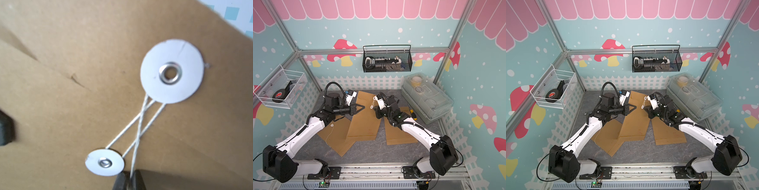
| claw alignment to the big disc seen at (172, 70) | right 1.7 cm and up 7.2 cm |
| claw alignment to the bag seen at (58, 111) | left 3.7 cm and up 5.0 cm |
